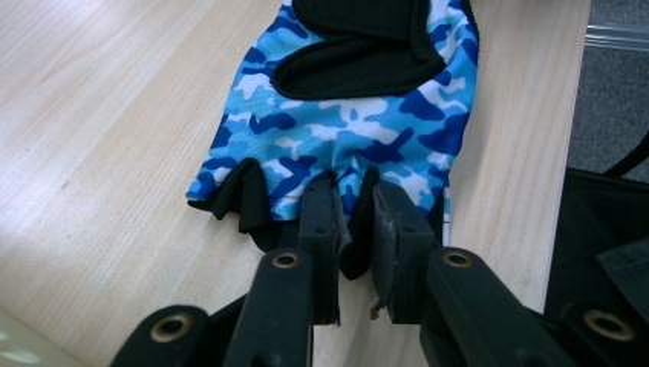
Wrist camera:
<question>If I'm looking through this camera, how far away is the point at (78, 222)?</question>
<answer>around 137 mm</answer>
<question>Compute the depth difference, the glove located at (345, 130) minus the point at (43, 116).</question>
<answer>around -78 mm</answer>
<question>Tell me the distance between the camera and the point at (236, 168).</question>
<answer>around 97 mm</answer>
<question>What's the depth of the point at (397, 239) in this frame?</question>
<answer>around 72 mm</answer>
